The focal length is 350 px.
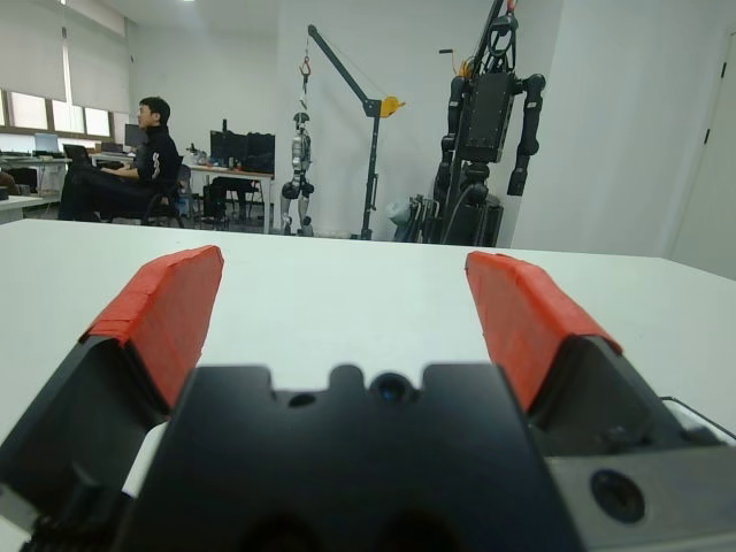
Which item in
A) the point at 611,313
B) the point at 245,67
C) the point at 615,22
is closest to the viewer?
the point at 611,313

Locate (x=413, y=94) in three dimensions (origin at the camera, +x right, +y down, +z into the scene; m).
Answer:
(0.404, -1.167, 2.073)

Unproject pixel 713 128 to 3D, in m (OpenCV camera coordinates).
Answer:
(1.944, -0.853, 1.743)

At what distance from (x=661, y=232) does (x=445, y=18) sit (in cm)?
173.6

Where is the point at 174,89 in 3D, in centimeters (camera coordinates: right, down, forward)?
(-159.2, -185.7, 319.2)

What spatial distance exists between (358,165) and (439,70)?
723 millimetres

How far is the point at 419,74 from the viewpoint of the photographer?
204.2 centimetres

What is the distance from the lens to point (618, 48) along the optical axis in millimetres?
1645

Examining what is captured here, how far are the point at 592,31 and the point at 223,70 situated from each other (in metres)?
2.868

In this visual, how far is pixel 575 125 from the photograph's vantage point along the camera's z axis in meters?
1.755

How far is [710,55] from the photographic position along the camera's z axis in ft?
5.407

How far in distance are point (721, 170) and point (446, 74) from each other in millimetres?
1535

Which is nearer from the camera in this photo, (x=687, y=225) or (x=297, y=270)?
(x=297, y=270)

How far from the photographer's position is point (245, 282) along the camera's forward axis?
1.321 feet

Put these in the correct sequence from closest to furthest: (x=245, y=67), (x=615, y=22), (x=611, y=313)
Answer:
(x=611, y=313) < (x=615, y=22) < (x=245, y=67)

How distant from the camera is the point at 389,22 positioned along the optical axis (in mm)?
1957

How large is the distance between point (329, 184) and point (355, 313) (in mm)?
1901

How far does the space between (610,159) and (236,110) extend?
299.6 cm

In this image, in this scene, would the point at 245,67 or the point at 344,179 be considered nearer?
the point at 344,179

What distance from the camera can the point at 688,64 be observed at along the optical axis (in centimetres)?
166.3

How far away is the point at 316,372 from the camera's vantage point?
0.249 m

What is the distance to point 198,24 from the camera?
9.889ft

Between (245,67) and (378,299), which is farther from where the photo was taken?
(245,67)
